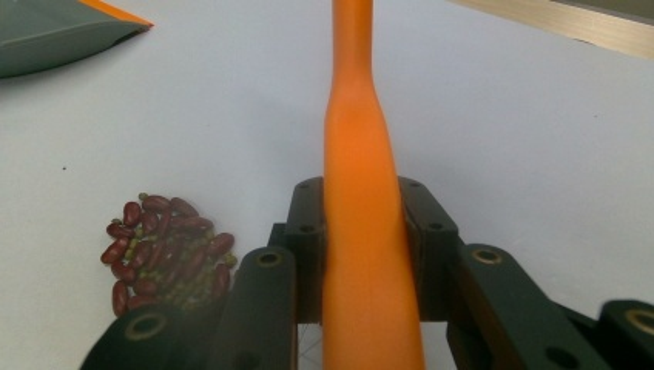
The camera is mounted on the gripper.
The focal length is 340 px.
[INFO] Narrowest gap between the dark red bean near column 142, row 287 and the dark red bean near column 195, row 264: 1 cm
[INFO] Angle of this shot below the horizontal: 55°
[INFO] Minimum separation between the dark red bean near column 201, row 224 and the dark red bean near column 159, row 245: 1 cm
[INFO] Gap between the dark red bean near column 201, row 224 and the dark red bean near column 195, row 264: 1 cm
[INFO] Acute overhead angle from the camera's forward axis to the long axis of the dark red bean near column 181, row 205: 53°
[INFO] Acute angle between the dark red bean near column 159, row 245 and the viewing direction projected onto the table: 5°
